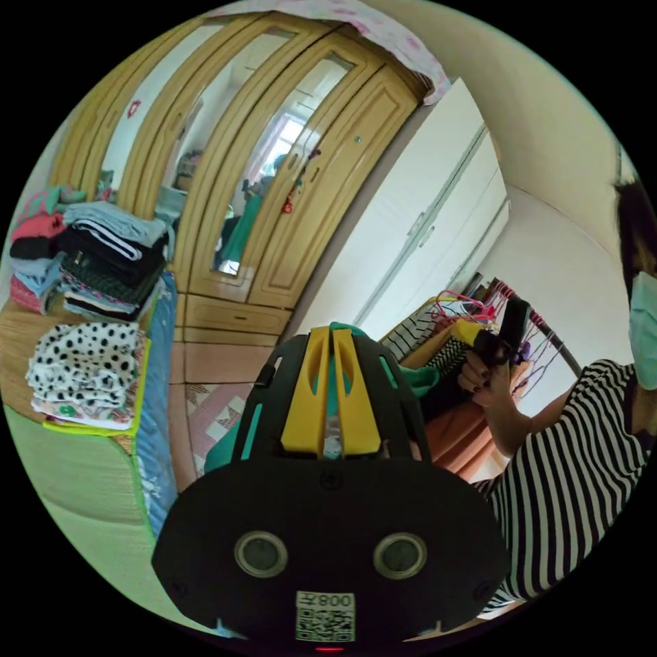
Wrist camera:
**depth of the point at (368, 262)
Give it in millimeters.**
About 1302 millimeters

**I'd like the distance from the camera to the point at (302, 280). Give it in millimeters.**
About 1266 millimeters

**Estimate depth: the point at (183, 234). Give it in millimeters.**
About 736 millimeters

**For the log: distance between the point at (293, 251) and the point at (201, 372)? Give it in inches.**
About 37.3 inches

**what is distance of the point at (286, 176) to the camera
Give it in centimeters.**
About 75.5 centimeters

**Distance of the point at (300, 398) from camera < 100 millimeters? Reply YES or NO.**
YES

